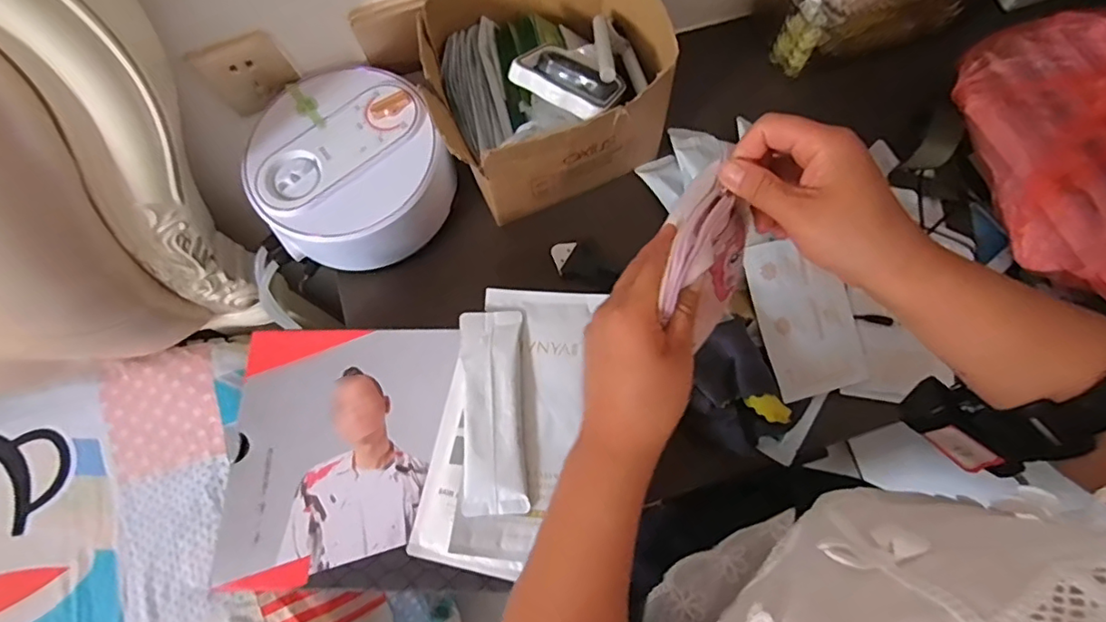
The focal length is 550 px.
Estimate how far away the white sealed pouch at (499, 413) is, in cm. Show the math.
Opposite edges: (488, 312), (496, 516)
Actual span ~ 16.4 cm
Span in the image = sqrt((496 - 488)**2 + (516 - 312)**2) = 204 px
Depth = focal length * actual span / span in the image = 550 * 16.4 / 204 = 44.2 cm
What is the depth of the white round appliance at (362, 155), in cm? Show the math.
Opposite edges: (241, 168), (456, 168)
Actual span ~ 22.5 cm
Span in the image = 456 - 241 = 215 px
Depth = focal length * actual span / span in the image = 550 * 22.5 / 215 = 57.6 cm
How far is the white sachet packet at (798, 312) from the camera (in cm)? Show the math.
Opposite edges: (784, 240), (825, 393)
Actual span ~ 15.7 cm
Span in the image = sqrt((825 - 784)**2 + (393 - 240)**2) = 158 px
Depth = focal length * actual span / span in the image = 550 * 15.7 / 158 = 54.7 cm
